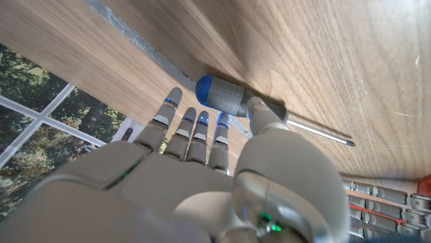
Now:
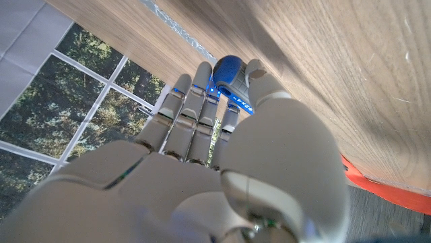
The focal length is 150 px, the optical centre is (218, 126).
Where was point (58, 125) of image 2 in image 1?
out of view
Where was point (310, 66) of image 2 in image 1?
[305, 81]
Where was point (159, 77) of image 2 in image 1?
[117, 109]
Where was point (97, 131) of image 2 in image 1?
[7, 188]
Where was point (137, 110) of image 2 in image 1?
[82, 151]
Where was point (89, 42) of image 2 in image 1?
[13, 65]
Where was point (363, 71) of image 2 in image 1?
[365, 82]
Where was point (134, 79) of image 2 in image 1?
[82, 111]
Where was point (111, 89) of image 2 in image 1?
[43, 125]
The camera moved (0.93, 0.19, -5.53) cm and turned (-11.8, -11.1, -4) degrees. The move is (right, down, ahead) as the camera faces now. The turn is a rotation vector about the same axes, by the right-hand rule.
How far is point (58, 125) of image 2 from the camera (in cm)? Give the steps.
In image 1: out of view, so can't triangulate
Depth by eye ~ 33.6 cm
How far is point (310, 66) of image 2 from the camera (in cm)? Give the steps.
In image 1: (305, 81)
Lens distortion: small, but non-square pixels can throw off triangulation
Depth by eye ~ 17.4 cm
